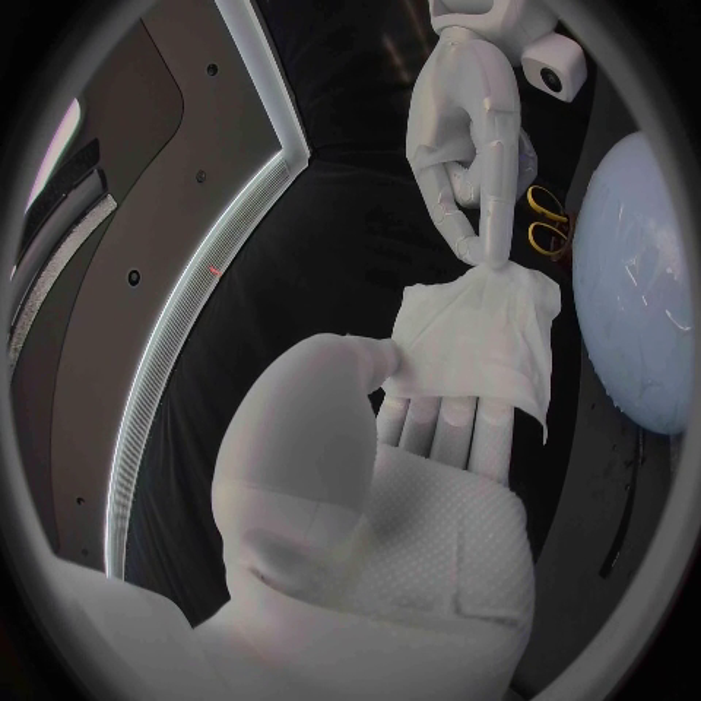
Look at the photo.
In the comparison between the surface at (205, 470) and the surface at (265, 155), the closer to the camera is the surface at (205, 470).
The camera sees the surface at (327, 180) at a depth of 111.0 cm.
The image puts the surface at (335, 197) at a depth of 102.3 cm.
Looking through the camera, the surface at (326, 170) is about 116.1 cm away.
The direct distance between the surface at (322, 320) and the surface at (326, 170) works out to 98.4 cm.
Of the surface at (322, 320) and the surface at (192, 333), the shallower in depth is the surface at (322, 320).
